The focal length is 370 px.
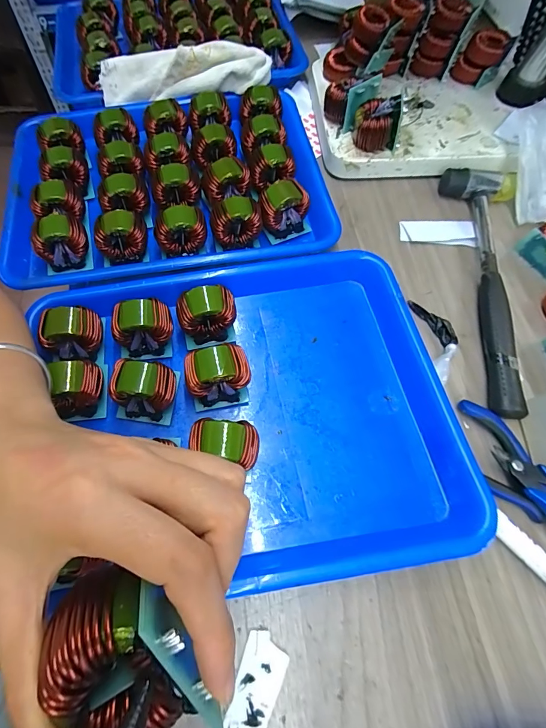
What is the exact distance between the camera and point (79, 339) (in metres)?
0.27

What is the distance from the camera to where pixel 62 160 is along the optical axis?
33.1cm

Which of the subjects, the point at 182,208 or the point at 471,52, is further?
the point at 471,52

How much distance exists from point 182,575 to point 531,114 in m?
0.50

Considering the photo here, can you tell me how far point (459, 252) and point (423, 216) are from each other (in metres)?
0.06

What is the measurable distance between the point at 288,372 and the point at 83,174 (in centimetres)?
30.3

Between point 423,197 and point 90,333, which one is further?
point 423,197

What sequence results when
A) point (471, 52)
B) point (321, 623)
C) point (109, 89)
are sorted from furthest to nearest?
1. point (471, 52)
2. point (109, 89)
3. point (321, 623)

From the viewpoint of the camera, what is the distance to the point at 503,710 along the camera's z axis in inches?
10.57

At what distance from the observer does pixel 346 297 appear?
365mm

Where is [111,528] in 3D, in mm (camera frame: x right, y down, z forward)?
(-49, 47, 105)

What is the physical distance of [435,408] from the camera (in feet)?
1.02

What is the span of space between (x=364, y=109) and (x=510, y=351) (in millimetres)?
283

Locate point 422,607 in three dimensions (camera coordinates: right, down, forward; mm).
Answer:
(94, 159, 281)

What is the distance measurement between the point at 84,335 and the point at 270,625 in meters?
0.24

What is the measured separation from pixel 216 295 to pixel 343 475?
0.17 meters

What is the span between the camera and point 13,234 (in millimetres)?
321

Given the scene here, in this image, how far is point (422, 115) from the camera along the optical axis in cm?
44.1

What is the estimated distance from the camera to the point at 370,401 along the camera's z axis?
328 mm

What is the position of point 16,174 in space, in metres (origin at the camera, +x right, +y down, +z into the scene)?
(-0.279, -0.206, 0.340)

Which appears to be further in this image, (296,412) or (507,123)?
(507,123)

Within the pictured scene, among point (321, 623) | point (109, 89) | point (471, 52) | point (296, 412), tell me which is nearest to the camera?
point (321, 623)

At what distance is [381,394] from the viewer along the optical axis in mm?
331
